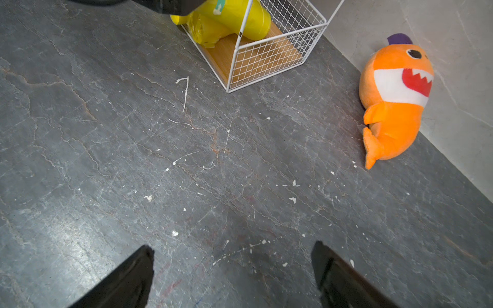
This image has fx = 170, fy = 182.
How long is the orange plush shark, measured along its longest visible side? Roughly 230 millimetres
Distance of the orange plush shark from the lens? Roughly 291 millimetres
